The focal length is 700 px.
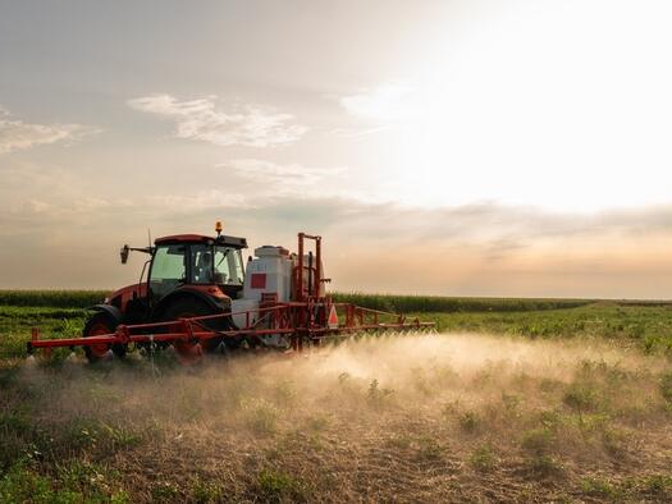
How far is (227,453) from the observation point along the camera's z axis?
7.87m

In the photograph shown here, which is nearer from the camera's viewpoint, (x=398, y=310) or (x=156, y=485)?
(x=156, y=485)

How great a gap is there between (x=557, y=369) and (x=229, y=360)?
21.4 ft

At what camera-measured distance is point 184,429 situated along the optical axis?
852cm

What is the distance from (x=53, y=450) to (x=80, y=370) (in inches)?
220

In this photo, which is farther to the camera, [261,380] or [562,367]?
[562,367]

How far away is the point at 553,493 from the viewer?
7496 mm

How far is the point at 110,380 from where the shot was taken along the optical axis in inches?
469

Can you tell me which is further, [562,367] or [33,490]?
[562,367]

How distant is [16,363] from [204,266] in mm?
4421

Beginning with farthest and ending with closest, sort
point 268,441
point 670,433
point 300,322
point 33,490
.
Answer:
point 300,322 > point 670,433 > point 268,441 > point 33,490

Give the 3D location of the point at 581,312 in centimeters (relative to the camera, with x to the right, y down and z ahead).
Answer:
(1577, 392, 4615)

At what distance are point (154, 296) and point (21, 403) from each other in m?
5.25

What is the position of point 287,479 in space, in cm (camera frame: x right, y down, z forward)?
(-49, 228, 703)

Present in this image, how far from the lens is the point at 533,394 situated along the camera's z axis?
12.2 m

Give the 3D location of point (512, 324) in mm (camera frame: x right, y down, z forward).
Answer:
(8015, 3299, 32473)

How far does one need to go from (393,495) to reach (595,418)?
408cm

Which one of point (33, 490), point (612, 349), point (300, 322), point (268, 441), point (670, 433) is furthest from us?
point (612, 349)

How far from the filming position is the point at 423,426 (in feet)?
31.3

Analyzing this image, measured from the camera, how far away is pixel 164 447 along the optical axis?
7.90 metres

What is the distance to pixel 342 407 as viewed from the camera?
10438mm

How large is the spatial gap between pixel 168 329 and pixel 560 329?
59.5ft

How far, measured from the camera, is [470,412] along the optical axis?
9823 mm
